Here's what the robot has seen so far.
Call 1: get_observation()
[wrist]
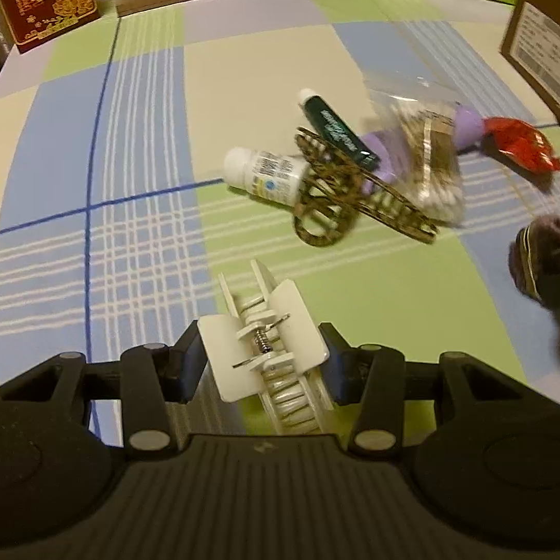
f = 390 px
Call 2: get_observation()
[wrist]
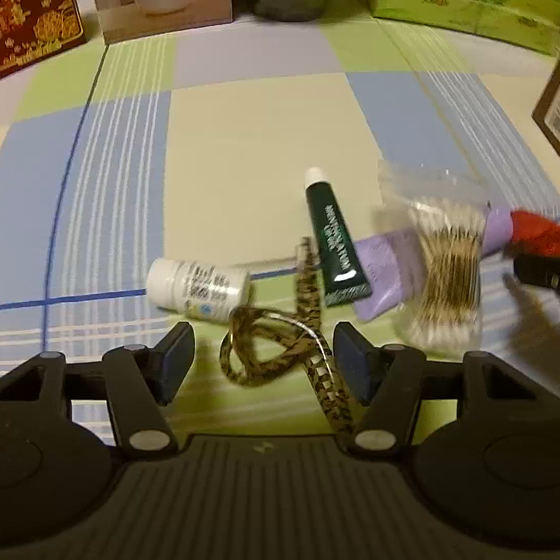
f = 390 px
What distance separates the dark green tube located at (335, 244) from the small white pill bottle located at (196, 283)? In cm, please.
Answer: 7.2 cm.
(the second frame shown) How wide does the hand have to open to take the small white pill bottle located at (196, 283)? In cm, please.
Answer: 2.7 cm.
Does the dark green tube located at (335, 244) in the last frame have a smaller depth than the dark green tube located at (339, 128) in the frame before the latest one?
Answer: Yes.
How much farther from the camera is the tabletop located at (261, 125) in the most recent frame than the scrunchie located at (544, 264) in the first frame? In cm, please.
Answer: 8.9 cm.
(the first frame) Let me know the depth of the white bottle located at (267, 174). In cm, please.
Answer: 20.3 cm.
